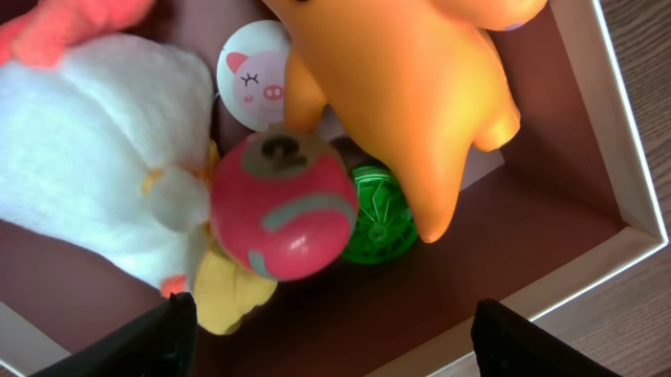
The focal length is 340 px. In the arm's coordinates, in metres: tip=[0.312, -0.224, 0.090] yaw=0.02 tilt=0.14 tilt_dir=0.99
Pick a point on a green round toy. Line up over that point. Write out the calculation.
Green round toy: pixel (385, 231)
Spot straight below the gripper: (328, 259)
Offset right in the picture ≈ 0.031 m
Offset up in the picture ≈ -0.013 m, ignoring height (the point only appears above the landing spot because of the viewpoint)
Picture right, in the arm's axes = (cos(yaw), sin(yaw)) = (cos(0.02), sin(0.02)) = (1.000, 0.020)
Picture up, in the arm's axes = (-sin(yaw), cos(yaw)) = (-0.020, 1.000)
Move = offset right × picture right + offset up × picture up = 0.031 × (1.000, 0.020) + (-0.013) × (-0.020, 1.000) = (0.031, -0.012) m
New position = tip + move = (0.312, -0.224) + (0.031, -0.012) = (0.343, -0.236) m
Distance to move = √(0.031² + (-0.012)²) = 0.033 m
Lined up already (within 0.02 m)? 0.033 ≥ 0.02, so no
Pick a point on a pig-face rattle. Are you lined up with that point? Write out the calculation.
Pig-face rattle: pixel (285, 208)
Spot straight below the gripper: (328, 259)
Offset right in the picture ≈ -0.015 m
Offset up in the picture ≈ 0.019 m
Picture right, in the arm's axes = (cos(yaw), sin(yaw)) = (cos(0.02), sin(0.02)) = (1.000, 0.020)
Picture up, in the arm's axes = (-sin(yaw), cos(yaw)) = (-0.020, 1.000)
Move = offset right × picture right + offset up × picture up = -0.015 × (1.000, 0.020) + 0.019 × (-0.020, 1.000) = (-0.015, 0.019) m
New position = tip + move = (0.312, -0.224) + (-0.015, 0.019) = (0.297, -0.205) m
Distance to move = √((-0.015)² + 0.019²) = 0.024 m
Lined up (within 0.02 m)? 0.024 ≥ 0.02, so no
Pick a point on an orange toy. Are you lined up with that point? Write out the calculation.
Orange toy: pixel (392, 61)
Spot straight below the gripper: (328, 259)
Offset right in the picture ≈ 0.020 m
Offset up in the picture ≈ 0.067 m
Picture right, in the arm's axes = (cos(yaw), sin(yaw)) = (cos(0.02), sin(0.02)) = (1.000, 0.020)
Picture up, in the arm's axes = (-sin(yaw), cos(yaw)) = (-0.020, 1.000)
Move = offset right × picture right + offset up × picture up = 0.020 × (1.000, 0.020) + 0.067 × (-0.020, 1.000) = (0.019, 0.067) m
New position = tip + move = (0.312, -0.224) + (0.019, 0.067) = (0.331, -0.157) m
Distance to move = √(0.019² + 0.067²) = 0.070 m
Lined up (within 0.02 m)? 0.070 ≥ 0.02, so no
